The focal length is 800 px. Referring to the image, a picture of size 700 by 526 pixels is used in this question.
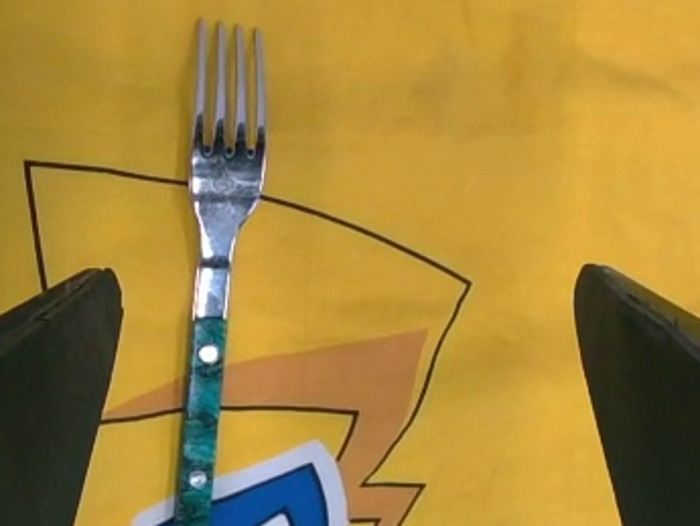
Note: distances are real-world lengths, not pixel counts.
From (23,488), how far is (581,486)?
0.305 m

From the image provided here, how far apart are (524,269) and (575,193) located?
0.038 m

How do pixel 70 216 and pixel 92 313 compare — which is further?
pixel 70 216

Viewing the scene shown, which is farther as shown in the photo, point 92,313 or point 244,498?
point 244,498

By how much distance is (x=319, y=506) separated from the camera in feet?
1.039

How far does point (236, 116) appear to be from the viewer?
0.855 feet

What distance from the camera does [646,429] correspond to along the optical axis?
118 millimetres

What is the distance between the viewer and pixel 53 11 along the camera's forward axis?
0.236 meters

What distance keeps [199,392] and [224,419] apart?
17mm

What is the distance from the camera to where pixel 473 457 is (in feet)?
1.115

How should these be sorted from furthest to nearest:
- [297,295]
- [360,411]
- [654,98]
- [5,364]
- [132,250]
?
[654,98], [360,411], [297,295], [132,250], [5,364]

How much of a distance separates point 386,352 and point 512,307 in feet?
0.189

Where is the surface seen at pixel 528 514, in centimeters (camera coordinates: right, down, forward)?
(7.8, 10.9, 35.9)

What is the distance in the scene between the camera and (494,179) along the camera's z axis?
311 millimetres

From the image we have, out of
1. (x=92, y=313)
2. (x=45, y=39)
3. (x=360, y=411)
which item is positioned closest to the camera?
(x=92, y=313)

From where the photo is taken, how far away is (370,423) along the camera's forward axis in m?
0.316

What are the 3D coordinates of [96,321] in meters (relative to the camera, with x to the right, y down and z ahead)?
(-0.044, 0.010, 0.138)

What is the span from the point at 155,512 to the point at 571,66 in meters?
0.232

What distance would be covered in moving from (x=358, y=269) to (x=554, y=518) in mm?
158

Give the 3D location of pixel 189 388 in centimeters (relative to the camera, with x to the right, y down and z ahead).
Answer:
(-5.5, 4.3, 27.8)

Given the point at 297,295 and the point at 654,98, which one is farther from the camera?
the point at 654,98

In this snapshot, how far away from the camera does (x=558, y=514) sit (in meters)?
0.366

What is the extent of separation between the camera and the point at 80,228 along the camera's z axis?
256 millimetres
